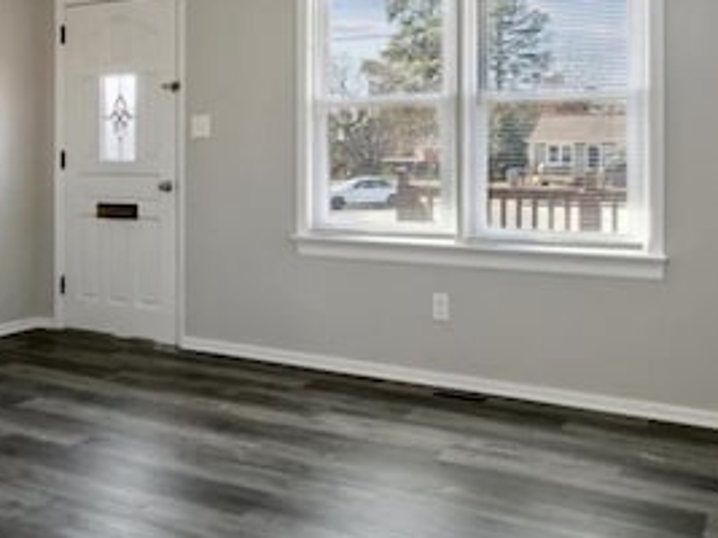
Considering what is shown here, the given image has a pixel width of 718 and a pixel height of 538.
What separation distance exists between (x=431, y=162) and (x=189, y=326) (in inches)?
70.2

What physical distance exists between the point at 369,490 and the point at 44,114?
3.64m

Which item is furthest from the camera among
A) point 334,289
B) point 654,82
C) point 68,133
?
point 68,133

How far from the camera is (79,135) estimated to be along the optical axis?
5.22m

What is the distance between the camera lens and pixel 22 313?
5409 mm

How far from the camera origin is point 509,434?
349 cm

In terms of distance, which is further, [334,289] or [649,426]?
[334,289]

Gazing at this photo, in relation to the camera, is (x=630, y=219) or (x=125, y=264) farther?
(x=125, y=264)

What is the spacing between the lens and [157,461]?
3.17 meters

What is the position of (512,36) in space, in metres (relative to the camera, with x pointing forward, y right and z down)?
(3.83, 0.72, -1.10)

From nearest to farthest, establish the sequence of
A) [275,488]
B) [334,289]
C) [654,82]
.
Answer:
[275,488] < [654,82] < [334,289]

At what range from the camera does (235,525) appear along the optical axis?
2647 mm

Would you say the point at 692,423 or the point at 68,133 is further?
the point at 68,133

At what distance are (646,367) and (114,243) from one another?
10.4ft

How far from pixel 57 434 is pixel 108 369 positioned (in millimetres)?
1029

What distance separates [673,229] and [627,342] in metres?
0.53

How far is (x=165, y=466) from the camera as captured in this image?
3.12m

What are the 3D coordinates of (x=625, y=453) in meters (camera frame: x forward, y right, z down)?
(3.28, 0.99, 0.67)

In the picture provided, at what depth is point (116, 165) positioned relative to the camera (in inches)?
200

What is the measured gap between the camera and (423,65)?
409 cm

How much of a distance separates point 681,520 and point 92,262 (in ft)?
12.4

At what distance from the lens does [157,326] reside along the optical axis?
5048mm

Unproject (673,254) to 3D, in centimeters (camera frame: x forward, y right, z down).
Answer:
(358, 132, -8)
